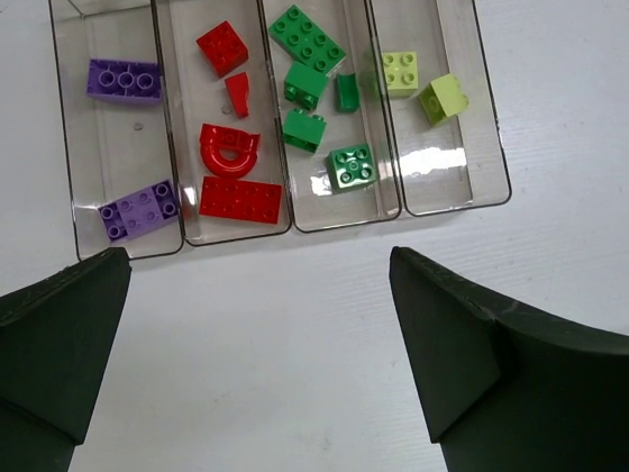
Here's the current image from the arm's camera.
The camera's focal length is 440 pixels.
Question: What would the small green brick at (293, 30) measure tip to tip in cm? Roughly is fine.
Answer: It's about 6 centimeters long.

Question: will need to grip the small green brick at (293, 30), how wide is it
Measure in cm. Roughly is fine.
Answer: Looks like 3 centimeters.

Question: If I'm looking through this camera, how far away is the small green brick at (293, 30) in cm? Roughly is fine.
Answer: 37 centimeters or so.

Question: What's the minimum gripper opening that fits around the tiny red brick at (222, 47) in cm? Roughly is fine.
Answer: Probably around 3 centimeters.

